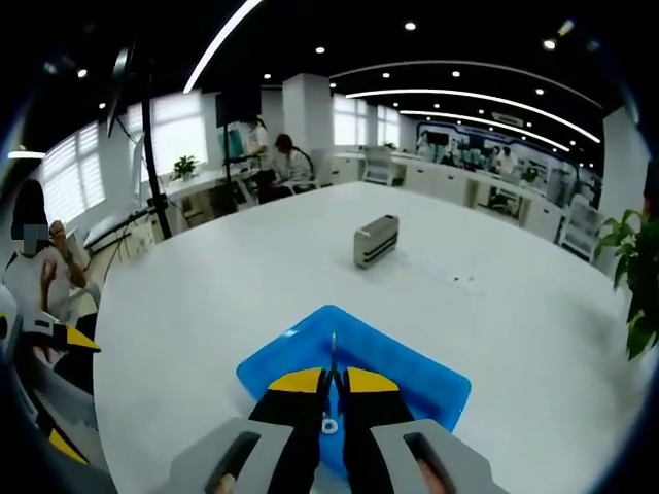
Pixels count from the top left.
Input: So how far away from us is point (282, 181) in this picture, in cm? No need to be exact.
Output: ~217 cm.
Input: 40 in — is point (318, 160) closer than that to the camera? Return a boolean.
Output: False
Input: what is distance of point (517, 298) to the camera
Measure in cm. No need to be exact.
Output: ~29 cm.
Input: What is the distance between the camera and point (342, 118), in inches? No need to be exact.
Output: ~187 in.
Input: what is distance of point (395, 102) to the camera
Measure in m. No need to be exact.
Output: ~4.86 m.
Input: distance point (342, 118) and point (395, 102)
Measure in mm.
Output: ~1861 mm.
